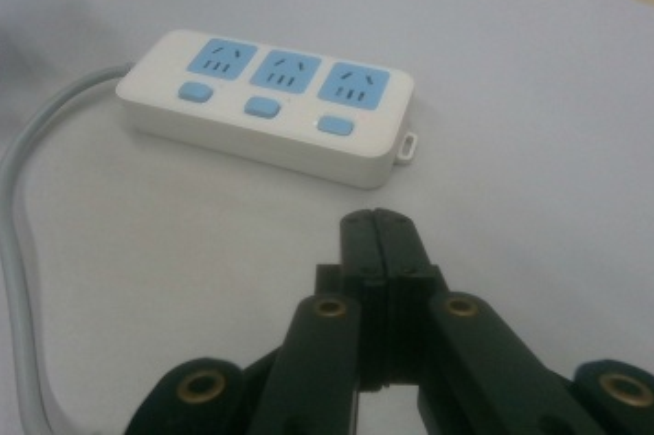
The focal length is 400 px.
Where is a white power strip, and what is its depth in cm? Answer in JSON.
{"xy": [296, 109], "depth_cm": 21.7}
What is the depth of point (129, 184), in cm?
22.9
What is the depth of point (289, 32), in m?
0.306
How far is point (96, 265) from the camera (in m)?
0.201
